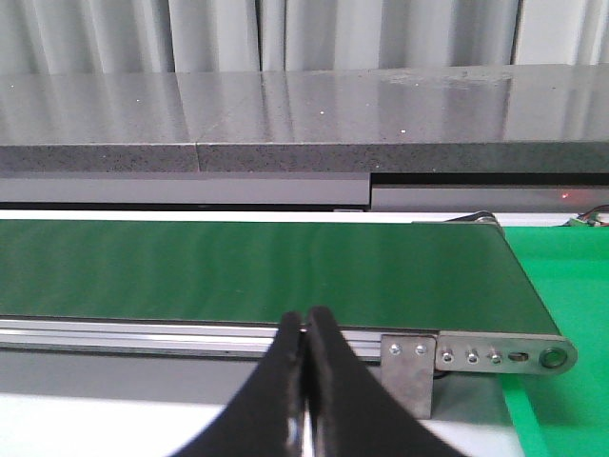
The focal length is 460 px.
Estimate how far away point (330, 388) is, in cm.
7.9
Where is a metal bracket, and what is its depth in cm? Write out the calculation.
Location: (406, 354)
Opposite edges: (381, 375), (432, 377)
Size in pixels = √((432 − 381)² + (377 − 375)²) = 51 px
Physical size ≈ 3.2 cm
Depth = focal length × physical size / size in pixels = 460 × 3.2 / 51 = 28.9 cm
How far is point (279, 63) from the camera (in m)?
1.156
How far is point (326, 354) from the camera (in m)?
0.090
